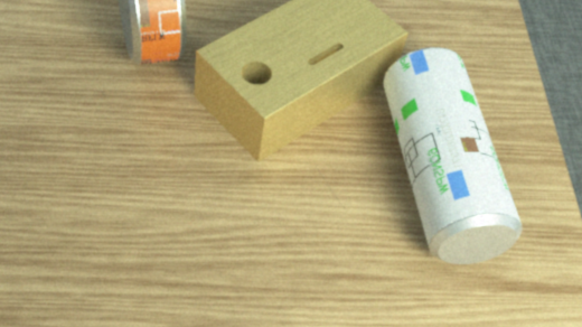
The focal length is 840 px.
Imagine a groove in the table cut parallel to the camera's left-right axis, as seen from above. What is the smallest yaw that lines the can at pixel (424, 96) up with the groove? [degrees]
81
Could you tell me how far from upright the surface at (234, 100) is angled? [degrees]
0
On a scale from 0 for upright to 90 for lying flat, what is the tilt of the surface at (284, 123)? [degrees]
0
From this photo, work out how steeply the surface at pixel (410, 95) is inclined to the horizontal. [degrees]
51
